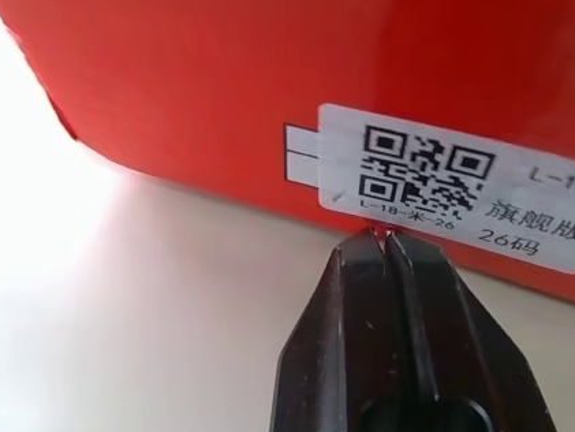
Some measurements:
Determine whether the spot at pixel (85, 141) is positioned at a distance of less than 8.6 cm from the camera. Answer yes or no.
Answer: No
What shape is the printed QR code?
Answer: The QR code is square.
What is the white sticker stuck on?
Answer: The red box
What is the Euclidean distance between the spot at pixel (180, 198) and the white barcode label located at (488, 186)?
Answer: 7.2 cm
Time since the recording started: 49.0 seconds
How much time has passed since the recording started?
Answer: 49.0 seconds have passed since the recording started.
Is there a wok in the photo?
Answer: No, there is no wok in the photo.
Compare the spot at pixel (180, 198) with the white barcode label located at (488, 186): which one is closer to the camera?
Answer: The white barcode label located at (488, 186)
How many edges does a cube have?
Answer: Twelve edges
